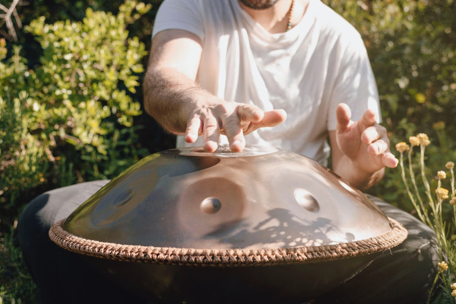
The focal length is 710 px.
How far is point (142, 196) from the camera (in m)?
1.176
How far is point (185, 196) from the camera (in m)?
1.143
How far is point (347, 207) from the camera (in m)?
1.195
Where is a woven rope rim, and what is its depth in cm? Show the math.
Location: (226, 253)
Endpoints: (59, 245), (407, 234)
Span in pixels = sqrt((407 - 59)^2 + (245 - 234)^2) = 348 px
Real span ≈ 53.0 cm
Distance = focal length * real span / span in pixels = 710 * 53.0 / 348 = 108.1 cm
